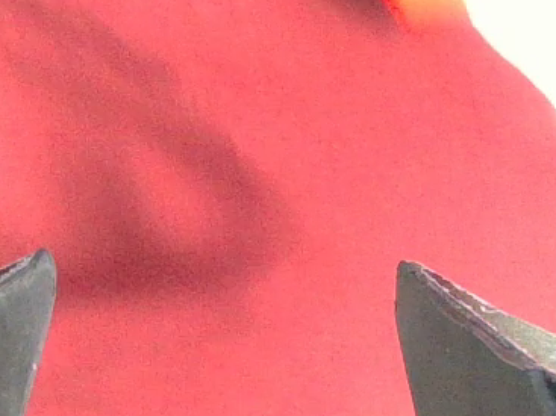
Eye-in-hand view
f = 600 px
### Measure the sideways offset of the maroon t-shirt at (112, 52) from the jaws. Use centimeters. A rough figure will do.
Should be 5 cm to the left.

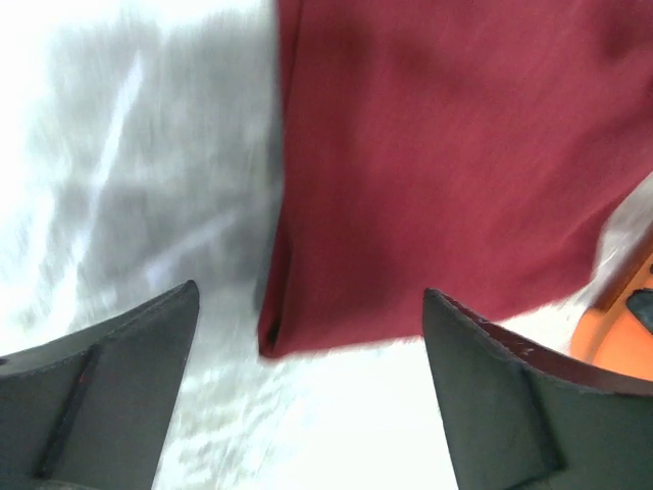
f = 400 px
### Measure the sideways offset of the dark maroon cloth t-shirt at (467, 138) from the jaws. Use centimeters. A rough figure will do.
Should be 7 cm to the right.

